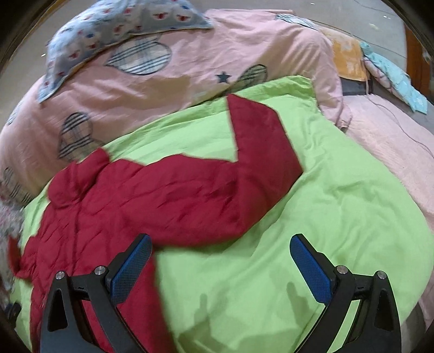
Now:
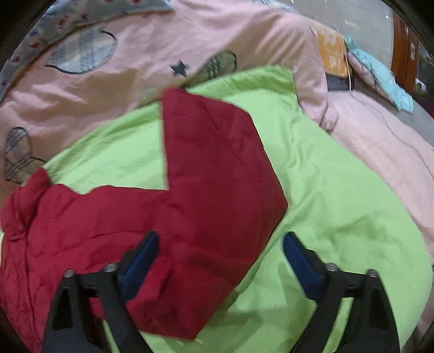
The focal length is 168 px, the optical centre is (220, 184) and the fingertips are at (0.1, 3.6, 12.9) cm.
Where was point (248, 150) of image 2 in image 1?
[276, 135]
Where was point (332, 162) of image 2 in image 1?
[337, 146]
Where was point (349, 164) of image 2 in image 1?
[351, 148]
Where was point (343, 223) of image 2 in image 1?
[342, 182]
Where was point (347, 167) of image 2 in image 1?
[349, 150]
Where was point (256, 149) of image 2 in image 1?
[282, 135]
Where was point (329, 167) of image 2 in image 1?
[335, 149]
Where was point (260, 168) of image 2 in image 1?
[284, 147]
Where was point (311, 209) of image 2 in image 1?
[319, 173]
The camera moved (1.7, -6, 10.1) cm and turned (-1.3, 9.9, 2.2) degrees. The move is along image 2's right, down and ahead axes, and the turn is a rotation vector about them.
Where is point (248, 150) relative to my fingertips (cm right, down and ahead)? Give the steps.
Same point in image 1: (276, 135)
Lens distortion: too large to triangulate
Estimated depth ≈ 14.8 cm
Right of the camera = (x − centre x) × depth ÷ focal length = (248 − 220) × 14.8 ÷ 168 = 2.5 cm
Down from the camera = (y − centre y) × depth ÷ focal length = (150 − 184) × 14.8 ÷ 168 = -3.0 cm
Offset = (right, down, depth) − fingertips = (2.5, -3.0, 14.8) − (0.1, 3.6, 12.9) = (2.4, -6.6, 1.9) cm
Between the fingers? no
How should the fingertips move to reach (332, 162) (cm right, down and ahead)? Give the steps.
Same point in image 1: (337, 146)
Lens distortion: too large to triangulate
Estimated depth ≈ 21.1 cm
Right of the camera ≈ 17.0 cm
Down from the camera ≈ -3.4 cm
Offset = (right, down, depth) − fingertips = (17.0, -3.4, 21.1) − (0.1, 3.6, 12.9) = (16.9, -7.0, 8.2) cm
Between the fingers? no
